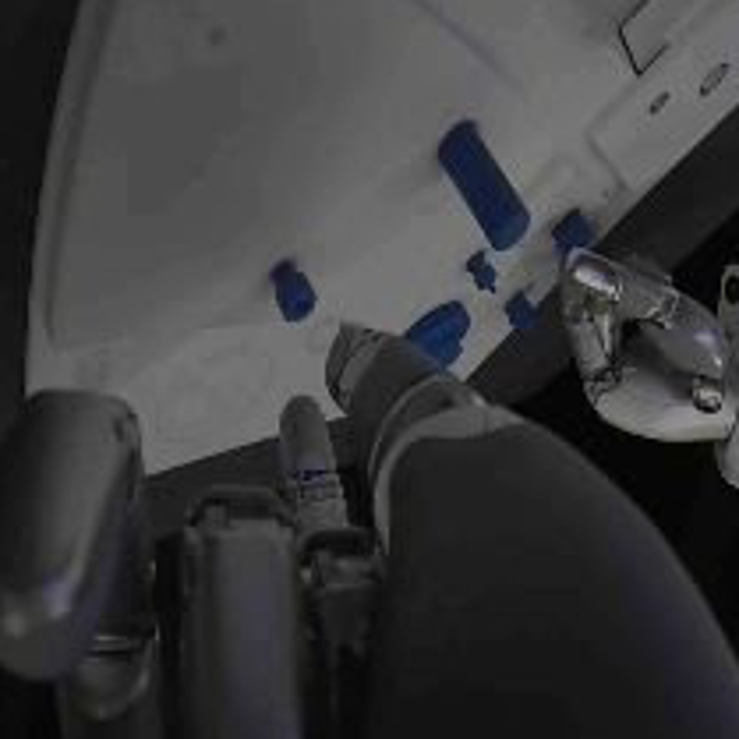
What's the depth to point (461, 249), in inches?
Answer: 10.5 inches.
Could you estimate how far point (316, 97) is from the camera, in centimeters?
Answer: 12.4 centimeters.
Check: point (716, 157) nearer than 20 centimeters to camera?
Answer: No.
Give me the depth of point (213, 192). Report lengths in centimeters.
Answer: 12.8 centimeters.
